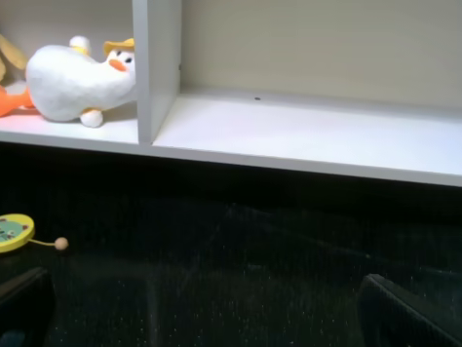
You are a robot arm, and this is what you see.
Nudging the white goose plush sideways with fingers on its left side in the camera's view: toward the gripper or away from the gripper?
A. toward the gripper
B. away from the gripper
A. toward the gripper
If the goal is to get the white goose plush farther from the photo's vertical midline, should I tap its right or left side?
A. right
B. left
A. right
